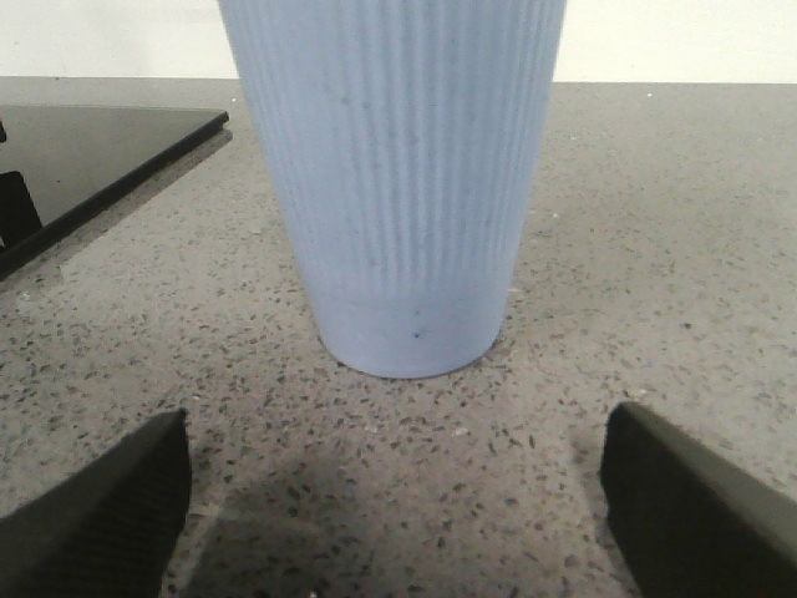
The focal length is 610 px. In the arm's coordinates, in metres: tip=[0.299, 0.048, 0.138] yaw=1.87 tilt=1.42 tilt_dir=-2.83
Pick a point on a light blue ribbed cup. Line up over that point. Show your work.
Light blue ribbed cup: at (400, 111)
Going straight down, the gripper lands at: (414, 528)
Gap right in the picture ~ 0.003 m
Gap up in the picture ~ 0.028 m
Picture right, in the arm's axes = (cos(yaw), sin(yaw)) = (cos(1.87), sin(1.87)) = (-0.295, 0.956)
Picture up, in the arm's axes = (-sin(yaw), cos(yaw)) = (-0.956, -0.295)
Move = gap right * picture right + gap up * picture up = 0.003 * (-0.295, 0.956) + 0.028 * (-0.956, -0.295) = (-0.028, -0.005) m
New position = tip + move = (0.299, 0.048) + (-0.028, -0.005) = (0.271, 0.043) m
Distance to move = sqrt((-0.028)**2 + (-0.005)**2) = 0.028 m
Lined up already (within 0.02 m)? 0.028 >= 0.02, so no
